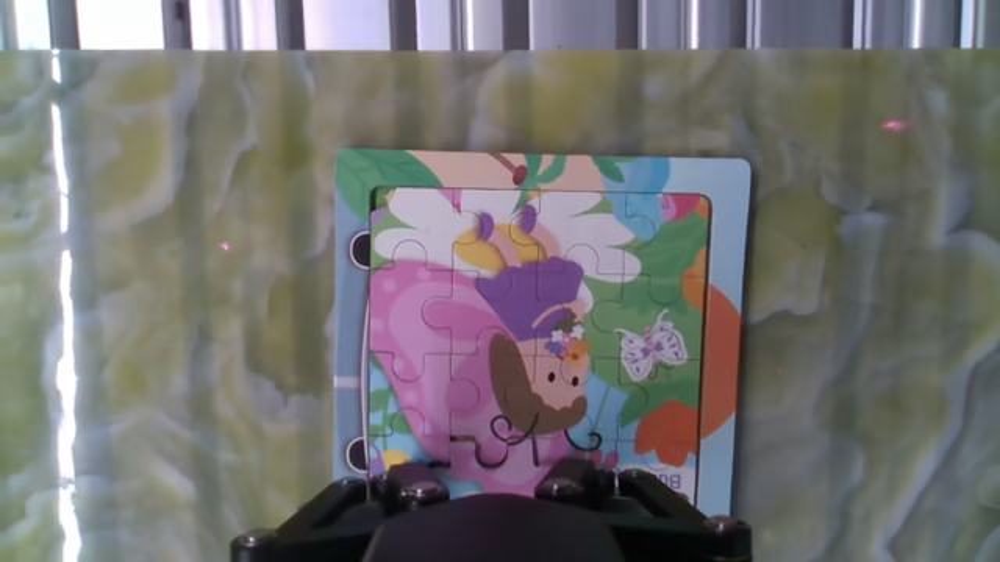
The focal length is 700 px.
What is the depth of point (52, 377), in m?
0.27
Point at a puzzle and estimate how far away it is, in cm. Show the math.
Position in the image: (542, 334)
Endpoints: (337, 319), (737, 332)
Size in pixels = sqrt((737 - 337)**2 + (332 - 319)**2) = 400 px
Actual size ~ 14.8 cm
Distance = focal length * actual size / size in pixels = 700 * 14.8 / 400 = 25.9 cm
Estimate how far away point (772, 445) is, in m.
0.27
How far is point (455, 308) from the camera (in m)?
0.26
